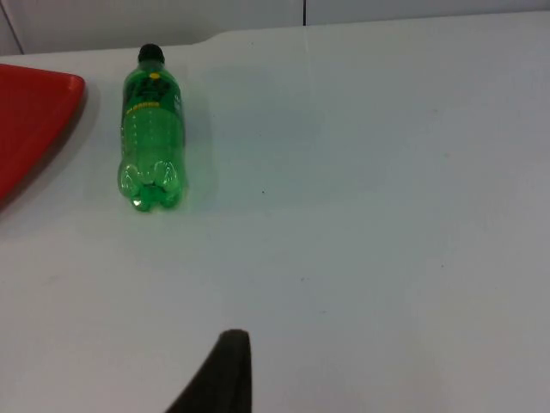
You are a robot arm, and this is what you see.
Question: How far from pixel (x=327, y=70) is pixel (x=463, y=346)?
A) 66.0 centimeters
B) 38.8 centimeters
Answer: B

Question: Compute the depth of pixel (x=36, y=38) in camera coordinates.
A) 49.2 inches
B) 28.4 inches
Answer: B

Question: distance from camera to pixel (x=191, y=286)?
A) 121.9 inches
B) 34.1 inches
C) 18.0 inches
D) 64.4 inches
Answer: C

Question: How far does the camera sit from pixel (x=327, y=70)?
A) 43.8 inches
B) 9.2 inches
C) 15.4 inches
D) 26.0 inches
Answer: D

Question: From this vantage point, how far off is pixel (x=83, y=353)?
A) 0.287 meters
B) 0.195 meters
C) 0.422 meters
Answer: C

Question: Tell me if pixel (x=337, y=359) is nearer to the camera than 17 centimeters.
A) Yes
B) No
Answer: B

